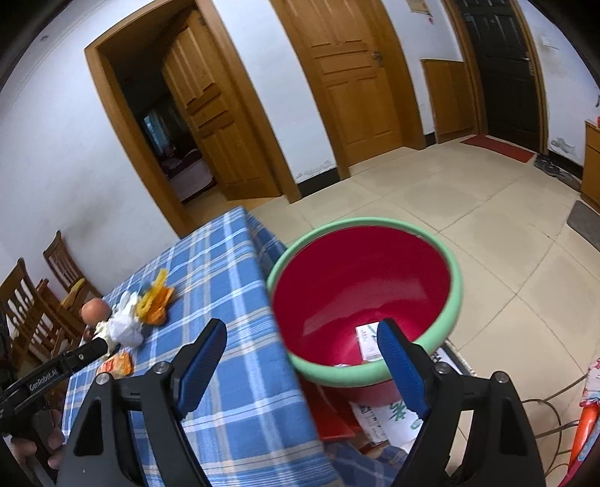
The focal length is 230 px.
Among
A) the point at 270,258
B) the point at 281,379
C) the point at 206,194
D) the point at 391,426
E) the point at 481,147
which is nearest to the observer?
the point at 281,379

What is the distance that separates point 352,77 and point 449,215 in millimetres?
1417

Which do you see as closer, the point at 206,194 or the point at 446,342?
the point at 446,342

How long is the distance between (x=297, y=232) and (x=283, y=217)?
26.3 cm

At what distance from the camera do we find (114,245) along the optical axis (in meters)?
1.41

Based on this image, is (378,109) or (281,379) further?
(378,109)

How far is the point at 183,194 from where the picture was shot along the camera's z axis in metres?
3.08

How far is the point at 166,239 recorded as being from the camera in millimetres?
1570

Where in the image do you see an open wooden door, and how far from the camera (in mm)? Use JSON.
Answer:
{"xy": [221, 124], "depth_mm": 1614}

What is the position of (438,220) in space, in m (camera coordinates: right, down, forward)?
(0.722, -0.208, 1.041)

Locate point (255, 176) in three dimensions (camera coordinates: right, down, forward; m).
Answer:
(-0.392, -0.734, 1.898)

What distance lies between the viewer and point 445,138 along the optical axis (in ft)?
5.82

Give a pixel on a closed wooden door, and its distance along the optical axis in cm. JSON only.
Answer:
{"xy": [356, 86], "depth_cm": 151.2}

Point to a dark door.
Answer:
[503,71]

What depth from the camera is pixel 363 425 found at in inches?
12.48

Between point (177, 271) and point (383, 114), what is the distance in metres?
2.16

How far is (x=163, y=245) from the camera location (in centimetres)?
158.4

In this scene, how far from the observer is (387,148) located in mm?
1921

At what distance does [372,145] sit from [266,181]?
3.406ft

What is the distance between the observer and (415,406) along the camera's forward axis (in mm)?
63
